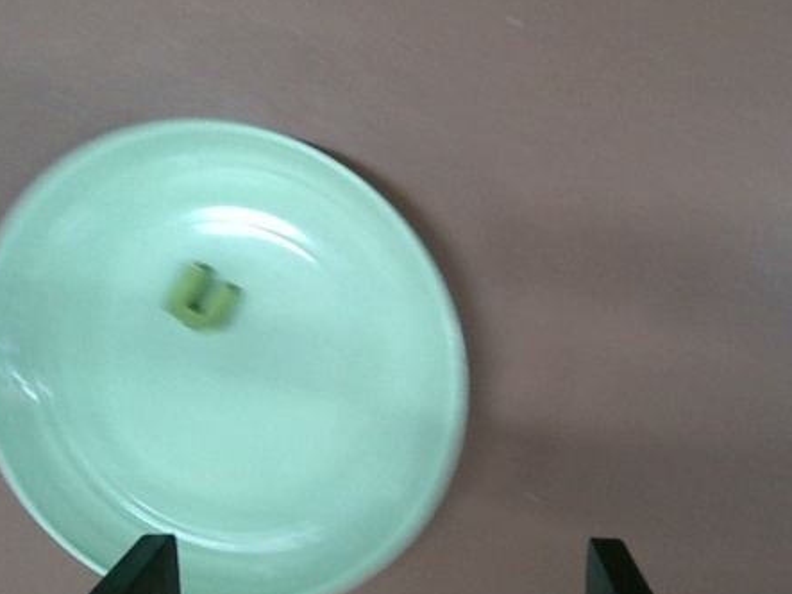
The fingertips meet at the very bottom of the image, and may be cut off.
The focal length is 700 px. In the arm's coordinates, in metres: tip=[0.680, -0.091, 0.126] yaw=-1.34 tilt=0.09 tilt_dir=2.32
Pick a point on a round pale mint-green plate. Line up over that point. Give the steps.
Round pale mint-green plate: pixel (286, 435)
Spot straight below the gripper: (422, 432)
Offset right in the image ≈ -0.060 m
Offset up in the image ≈ -0.006 m
Image right, in the arm's axes = (cos(yaw), sin(yaw)) = (cos(-1.34), sin(-1.34)) = (0.229, -0.973)
Image up, in the arm's axes = (-sin(yaw), cos(yaw)) = (0.973, 0.229)
Move = offset right × image right + offset up × image up = -0.060 × (0.229, -0.973) + (-0.006) × (0.973, 0.229) = (-0.020, 0.057) m
Target = tip + move = (0.680, -0.091) + (-0.020, 0.057) = (0.660, -0.034) m
Length of the move = √((-0.020)² + 0.057²) = 0.060 m
Lined up before moving (within 0.02 m)? 0.060 ≥ 0.02, so no
